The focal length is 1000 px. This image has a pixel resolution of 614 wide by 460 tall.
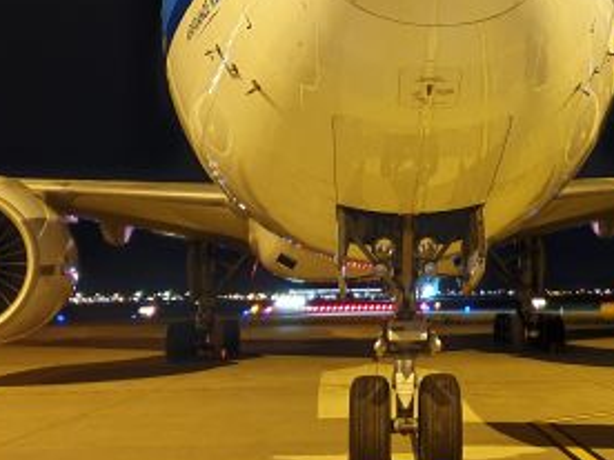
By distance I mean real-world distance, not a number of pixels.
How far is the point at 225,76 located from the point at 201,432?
469cm

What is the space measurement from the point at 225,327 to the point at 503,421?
947 centimetres

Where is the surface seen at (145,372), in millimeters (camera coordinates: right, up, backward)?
(-2238, -1992, -15039)

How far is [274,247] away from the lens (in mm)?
11039

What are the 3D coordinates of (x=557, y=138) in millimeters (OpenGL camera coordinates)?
(1246, 451, -4854)

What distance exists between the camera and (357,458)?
650cm

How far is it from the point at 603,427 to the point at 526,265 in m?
8.17

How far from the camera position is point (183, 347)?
17.0m

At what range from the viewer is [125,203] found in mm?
12997

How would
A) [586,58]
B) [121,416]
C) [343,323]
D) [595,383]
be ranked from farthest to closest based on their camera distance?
[343,323] > [595,383] > [121,416] > [586,58]

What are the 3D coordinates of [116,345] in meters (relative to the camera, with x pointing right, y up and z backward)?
(-3.91, -2.37, -22.23)

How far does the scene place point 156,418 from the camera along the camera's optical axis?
981 centimetres

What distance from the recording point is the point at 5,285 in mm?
11332

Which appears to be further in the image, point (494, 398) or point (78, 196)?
point (78, 196)

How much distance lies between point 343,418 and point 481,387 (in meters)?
2.95

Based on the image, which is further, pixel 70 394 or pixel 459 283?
pixel 70 394

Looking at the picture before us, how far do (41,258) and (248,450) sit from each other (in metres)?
3.70

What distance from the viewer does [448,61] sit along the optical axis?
418 centimetres

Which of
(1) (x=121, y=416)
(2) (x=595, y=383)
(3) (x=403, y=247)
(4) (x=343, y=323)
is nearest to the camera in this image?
(3) (x=403, y=247)

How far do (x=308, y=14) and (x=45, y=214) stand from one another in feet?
23.9

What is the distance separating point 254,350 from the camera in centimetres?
2091

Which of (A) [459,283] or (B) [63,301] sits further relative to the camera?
(B) [63,301]

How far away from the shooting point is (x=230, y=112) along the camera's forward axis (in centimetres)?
509
